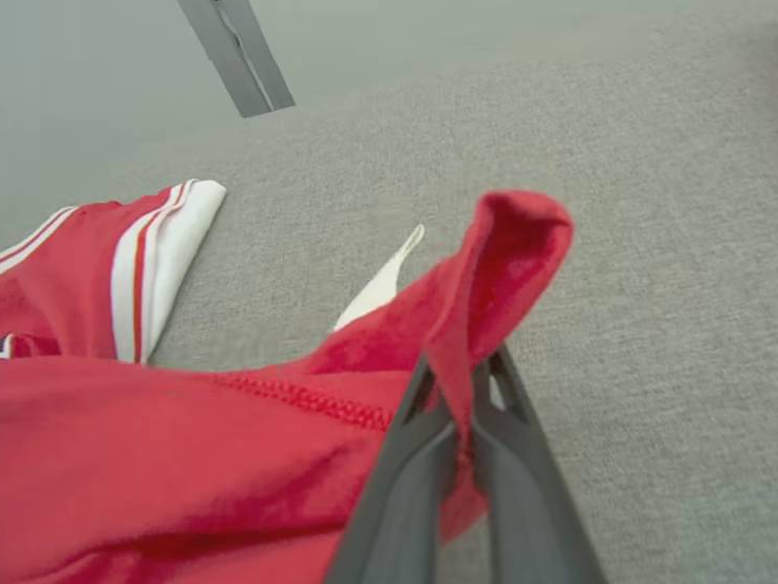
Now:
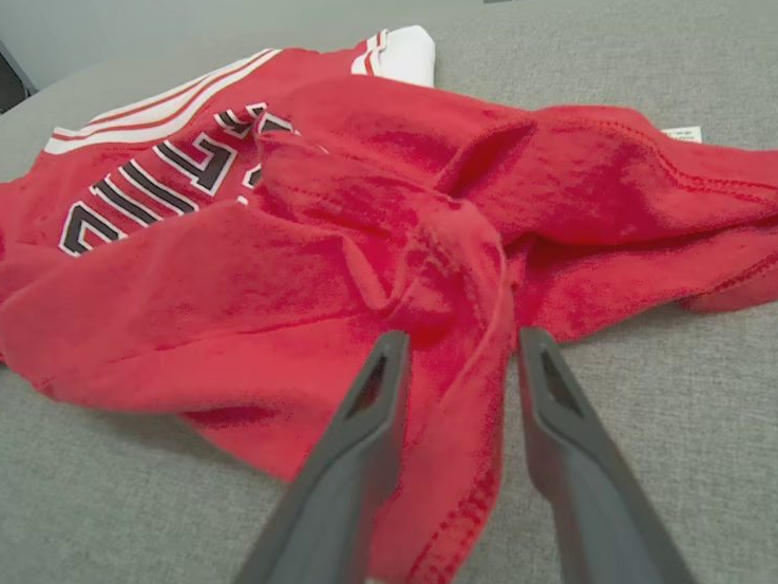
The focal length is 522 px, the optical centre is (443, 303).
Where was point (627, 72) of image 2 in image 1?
[293, 220]
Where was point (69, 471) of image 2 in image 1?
out of view
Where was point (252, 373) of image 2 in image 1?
out of view
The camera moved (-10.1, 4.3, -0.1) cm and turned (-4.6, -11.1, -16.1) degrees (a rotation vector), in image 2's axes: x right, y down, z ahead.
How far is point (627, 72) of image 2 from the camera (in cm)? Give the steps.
Match in image 1: (293, 220)
Lens distortion: small
Without the rotation = (293, 220) rotated by (4.6, 11.1, 16.1) degrees = (429, 156)
Shift in x = 429 - 627 = -198 px
Pixels from centre = 429 - 443 = -14 px
Depth = (focal length * move right - pixels from centre * move ahead) / shift = (522 * (-10.1) - (-14) * (-0.1)) / (-198) = (-5272.2 - 1.4) / (-198) = -5273.6 / (-198) = 26.6 cm
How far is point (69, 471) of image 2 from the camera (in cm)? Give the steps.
Match in image 1: out of view, so can't triangulate
Estimated depth ≈ 18.3 cm
